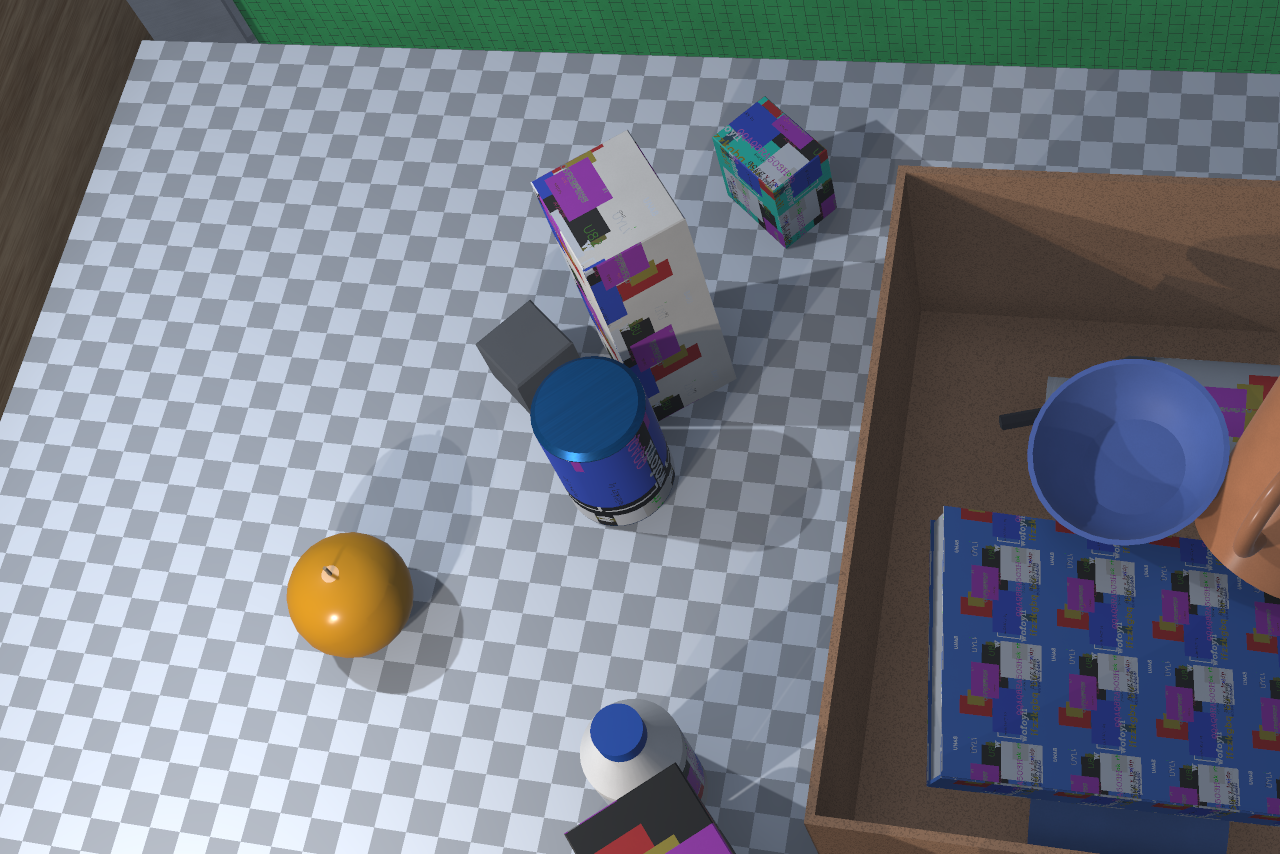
Prompt: Find which of the cube seen at x=525, y=351 and the bottle seen at x=636, y=749 lies farther from the camera.
[1] the bottle
[2] the cube
Response: 2

Prompt: Find which of point x=916, y=794 and point x=836, y=49 lies farther from the camera.
[1] point x=836, y=49
[2] point x=916, y=794
Response: 1

Prompt: Find which of point x=242, y=525 and point x=869, y=776 lies farther from the camera.
[1] point x=242, y=525
[2] point x=869, y=776
Response: 1

Prompt: depth of the can seen at x=603, y=440
[1] 642 millimetres
[2] 1818 millimetres
[3] 3058 millimetres
[4] 1081 millimetres
Response: 4

Prompt: If I'm looking through this camera, how far away is the box seen at x=637, y=272?
[1] 3798 millimetres
[2] 1996 millimetres
[3] 1049 millimetres
Response: 3

Prompt: What distance separates point x=642, y=475 from the camera?
[1] 2657 millimetres
[2] 1123 millimetres
[3] 1727 millimetres
[4] 4087 millimetres
Response: 2

Prompt: If I drew a straight line from the box seen at x=637, y=272 to the can seen at x=603, y=440, how long would it be?
[1] 66 millimetres
[2] 107 millimetres
Response: 2

Prompt: point x=1001, y=832 or point x=10, y=603 nearer to camera
[1] point x=10, y=603
[2] point x=1001, y=832
Response: 2

